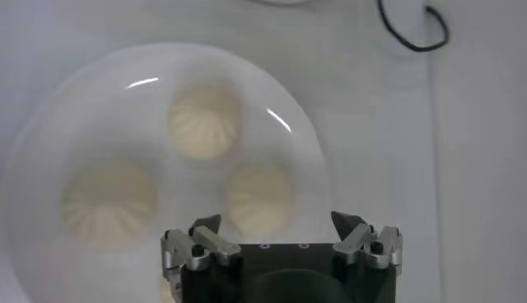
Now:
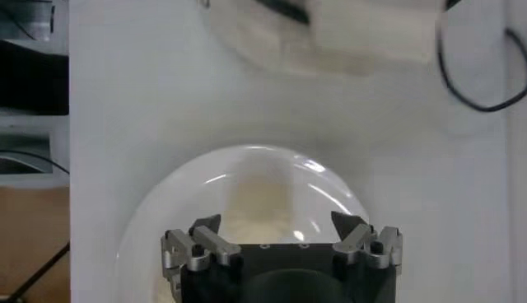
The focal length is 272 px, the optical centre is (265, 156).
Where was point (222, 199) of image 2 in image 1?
[161, 107]
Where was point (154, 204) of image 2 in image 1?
[76, 98]
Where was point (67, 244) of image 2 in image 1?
out of view
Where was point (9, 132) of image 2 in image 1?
out of view
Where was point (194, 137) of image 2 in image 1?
[132, 41]
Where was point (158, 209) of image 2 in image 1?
[81, 105]
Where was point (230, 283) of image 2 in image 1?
on the gripper
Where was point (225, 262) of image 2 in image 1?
on the gripper
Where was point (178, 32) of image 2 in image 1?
out of view
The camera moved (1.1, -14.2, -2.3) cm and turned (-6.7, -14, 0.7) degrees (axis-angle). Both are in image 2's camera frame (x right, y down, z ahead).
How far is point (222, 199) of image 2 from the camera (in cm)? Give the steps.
Match in image 1: (161, 107)
Lens distortion: small
Without the rotation = (161, 107) rotated by (6.7, 14, -0.7) degrees = (230, 78)
Parallax in y = 78 - 199 = -121 px
Pixels from centre = 78 - 156 = -78 px
Depth = (focal length × move down - pixels from centre × move ahead) / parallax = (272 × (-14.2) - (-78) × (-2.3)) / (-121) = (-3862.4 - 179.4) / (-121) = -4041.8 / (-121) = 33.4 cm
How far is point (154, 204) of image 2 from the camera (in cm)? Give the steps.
Match in image 1: (76, 98)
Lens distortion: small
Without the rotation = (76, 98) rotated by (6.7, 14, -0.7) degrees = (157, 75)
Parallax in y = 75 - 204 = -129 px
Pixels from centre = 75 - 156 = -81 px
Depth = (focal length × move down - pixels from centre × move ahead) / parallax = (272 × (-14.2) - (-81) × (-2.3)) / (-129) = (-3862.4 - 186.3) / (-129) = -4048.7 / (-129) = 31.4 cm
